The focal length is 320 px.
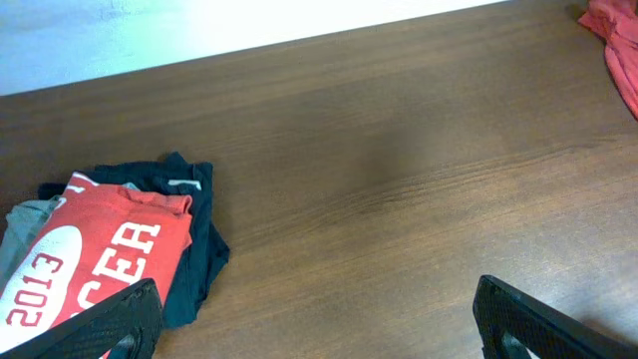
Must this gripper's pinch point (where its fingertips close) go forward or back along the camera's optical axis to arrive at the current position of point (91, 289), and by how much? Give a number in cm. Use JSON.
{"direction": "forward", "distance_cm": 25.9}

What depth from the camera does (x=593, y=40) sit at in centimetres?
73.9

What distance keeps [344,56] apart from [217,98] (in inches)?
10.84

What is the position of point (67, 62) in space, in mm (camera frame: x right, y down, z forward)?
(-465, -216, 589)

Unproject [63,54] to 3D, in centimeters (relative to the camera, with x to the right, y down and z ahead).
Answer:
(-46.0, -22.5, 57.4)

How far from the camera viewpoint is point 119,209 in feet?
1.36

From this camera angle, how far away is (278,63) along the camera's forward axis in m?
0.67

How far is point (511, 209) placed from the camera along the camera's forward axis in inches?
21.27

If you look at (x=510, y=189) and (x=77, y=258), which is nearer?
(x=77, y=258)

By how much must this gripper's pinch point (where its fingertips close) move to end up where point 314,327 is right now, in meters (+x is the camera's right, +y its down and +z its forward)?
(-0.007, 0.172, 0.354)

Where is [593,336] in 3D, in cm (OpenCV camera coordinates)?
(5.2, 3.0, 6.1)

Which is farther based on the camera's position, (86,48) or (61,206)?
(86,48)

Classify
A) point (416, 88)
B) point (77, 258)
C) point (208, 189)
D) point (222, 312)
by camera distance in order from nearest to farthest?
point (77, 258) < point (222, 312) < point (208, 189) < point (416, 88)

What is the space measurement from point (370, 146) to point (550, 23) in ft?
1.90

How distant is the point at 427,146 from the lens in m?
0.59

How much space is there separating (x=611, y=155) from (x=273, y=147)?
0.63 m

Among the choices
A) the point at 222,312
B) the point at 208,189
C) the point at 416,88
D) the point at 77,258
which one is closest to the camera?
the point at 77,258

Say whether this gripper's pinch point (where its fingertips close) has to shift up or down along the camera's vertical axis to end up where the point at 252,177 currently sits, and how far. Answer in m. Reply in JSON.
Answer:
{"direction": "up", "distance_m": 0.038}

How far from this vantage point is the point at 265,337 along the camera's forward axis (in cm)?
44.1

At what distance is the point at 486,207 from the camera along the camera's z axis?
0.54 meters

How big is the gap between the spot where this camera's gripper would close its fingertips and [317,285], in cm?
39.8

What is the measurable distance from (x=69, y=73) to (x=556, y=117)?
37.29 inches

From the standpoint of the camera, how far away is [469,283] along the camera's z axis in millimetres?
484

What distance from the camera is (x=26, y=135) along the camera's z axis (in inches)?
22.33

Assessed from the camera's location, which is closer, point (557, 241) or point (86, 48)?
point (557, 241)

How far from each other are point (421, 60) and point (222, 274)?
22.53 inches

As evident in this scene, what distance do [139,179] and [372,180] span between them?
1.217ft
